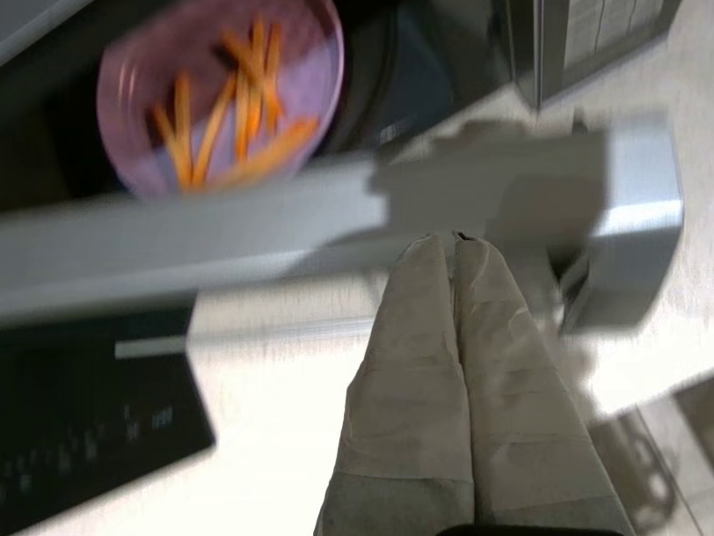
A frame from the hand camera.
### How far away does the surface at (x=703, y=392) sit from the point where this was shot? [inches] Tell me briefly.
I'd estimate 14.9 inches.

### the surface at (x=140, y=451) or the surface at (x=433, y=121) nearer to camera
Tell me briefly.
Closer: the surface at (x=433, y=121)

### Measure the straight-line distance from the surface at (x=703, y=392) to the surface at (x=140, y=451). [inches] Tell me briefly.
Somewhere around 17.9 inches.

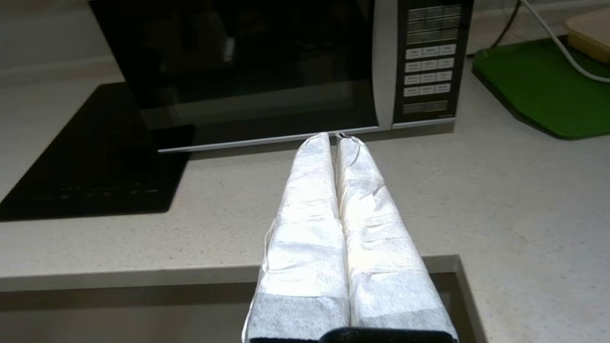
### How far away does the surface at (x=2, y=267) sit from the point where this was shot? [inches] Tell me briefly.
I'd estimate 20.6 inches.

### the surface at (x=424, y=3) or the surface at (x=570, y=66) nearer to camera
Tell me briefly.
Closer: the surface at (x=424, y=3)

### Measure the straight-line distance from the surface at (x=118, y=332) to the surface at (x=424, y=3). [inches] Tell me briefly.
Somewhere around 27.3 inches.

